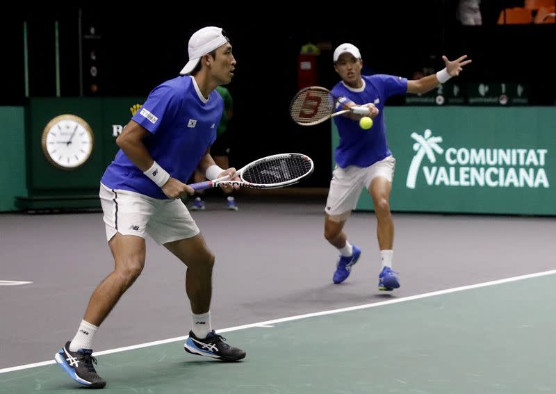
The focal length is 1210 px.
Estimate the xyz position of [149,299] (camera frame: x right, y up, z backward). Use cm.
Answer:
(-98, -78, -929)

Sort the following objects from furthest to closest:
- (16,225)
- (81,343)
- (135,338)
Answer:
(16,225) > (135,338) > (81,343)

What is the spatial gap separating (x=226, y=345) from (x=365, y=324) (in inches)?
55.6

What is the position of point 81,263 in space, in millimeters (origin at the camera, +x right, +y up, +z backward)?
(-1842, -626, -11375)

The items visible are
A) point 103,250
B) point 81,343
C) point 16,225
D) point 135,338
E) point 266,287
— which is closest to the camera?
point 81,343

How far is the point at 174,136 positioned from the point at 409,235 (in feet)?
23.1

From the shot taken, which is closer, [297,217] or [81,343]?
[81,343]

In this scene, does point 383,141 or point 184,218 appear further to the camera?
point 383,141

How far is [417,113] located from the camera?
15633 mm

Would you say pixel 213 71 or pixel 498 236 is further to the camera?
pixel 498 236

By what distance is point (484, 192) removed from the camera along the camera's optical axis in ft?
49.4

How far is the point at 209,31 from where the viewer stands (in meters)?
6.74

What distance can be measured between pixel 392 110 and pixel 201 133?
367 inches

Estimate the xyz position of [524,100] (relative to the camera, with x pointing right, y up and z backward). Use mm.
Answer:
(3626, 1422, -17844)

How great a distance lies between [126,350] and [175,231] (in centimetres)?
94

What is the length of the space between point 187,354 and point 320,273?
3539mm

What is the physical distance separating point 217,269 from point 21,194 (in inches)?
257

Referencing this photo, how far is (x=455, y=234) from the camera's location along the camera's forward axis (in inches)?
527

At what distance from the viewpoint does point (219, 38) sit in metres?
6.73

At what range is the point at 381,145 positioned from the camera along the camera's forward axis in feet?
32.5

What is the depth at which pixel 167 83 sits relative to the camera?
6.64 meters

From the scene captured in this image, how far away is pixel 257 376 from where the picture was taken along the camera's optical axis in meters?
6.54

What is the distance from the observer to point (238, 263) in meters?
11.3
